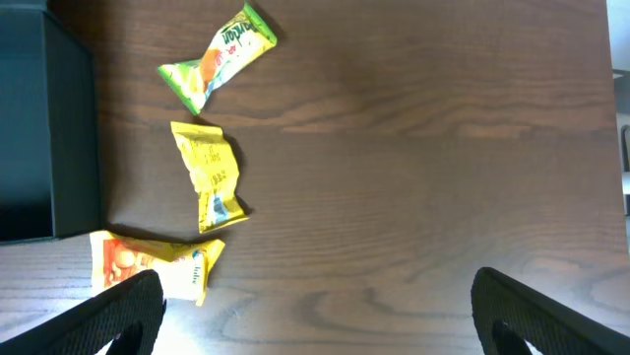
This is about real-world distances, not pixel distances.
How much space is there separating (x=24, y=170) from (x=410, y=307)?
431 mm

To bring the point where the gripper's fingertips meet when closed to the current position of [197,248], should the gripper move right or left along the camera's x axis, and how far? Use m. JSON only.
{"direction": "left", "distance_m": 0.115}

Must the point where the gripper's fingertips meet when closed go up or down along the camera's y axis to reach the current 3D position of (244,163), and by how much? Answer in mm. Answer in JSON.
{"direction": "up", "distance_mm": 49}

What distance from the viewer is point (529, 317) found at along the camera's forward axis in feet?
0.23

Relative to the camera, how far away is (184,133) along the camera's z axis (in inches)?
12.33

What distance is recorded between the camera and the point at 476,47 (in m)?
0.43

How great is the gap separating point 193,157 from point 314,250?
0.16 metres

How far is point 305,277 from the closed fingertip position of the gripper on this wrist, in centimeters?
27.3

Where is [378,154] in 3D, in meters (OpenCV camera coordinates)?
(0.080, -0.026, 0.385)

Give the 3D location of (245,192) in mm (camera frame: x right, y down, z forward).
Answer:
(-72, 19, 348)

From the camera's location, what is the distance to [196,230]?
1.099 feet

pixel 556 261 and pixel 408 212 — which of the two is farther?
pixel 556 261

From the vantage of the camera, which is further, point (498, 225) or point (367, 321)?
point (498, 225)

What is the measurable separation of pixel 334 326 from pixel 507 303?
316 mm

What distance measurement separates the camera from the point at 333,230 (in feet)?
1.20

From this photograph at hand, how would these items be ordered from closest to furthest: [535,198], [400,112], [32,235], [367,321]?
[32,235]
[367,321]
[400,112]
[535,198]

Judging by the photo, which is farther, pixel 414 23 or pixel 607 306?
pixel 607 306

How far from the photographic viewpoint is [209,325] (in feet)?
1.09

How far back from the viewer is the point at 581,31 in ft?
1.53

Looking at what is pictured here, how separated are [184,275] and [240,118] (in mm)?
171

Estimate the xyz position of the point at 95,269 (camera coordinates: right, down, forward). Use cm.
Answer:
(-19.9, 8.6, 29.1)

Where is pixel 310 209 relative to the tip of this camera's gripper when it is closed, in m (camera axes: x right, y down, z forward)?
(-0.001, 0.003, 0.268)

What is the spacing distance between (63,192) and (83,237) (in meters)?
0.08

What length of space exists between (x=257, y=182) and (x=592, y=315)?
488mm

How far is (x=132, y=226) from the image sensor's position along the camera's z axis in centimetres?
32.2

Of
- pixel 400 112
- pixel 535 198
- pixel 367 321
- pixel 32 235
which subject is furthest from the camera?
pixel 535 198

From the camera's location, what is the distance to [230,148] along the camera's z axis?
1.143ft
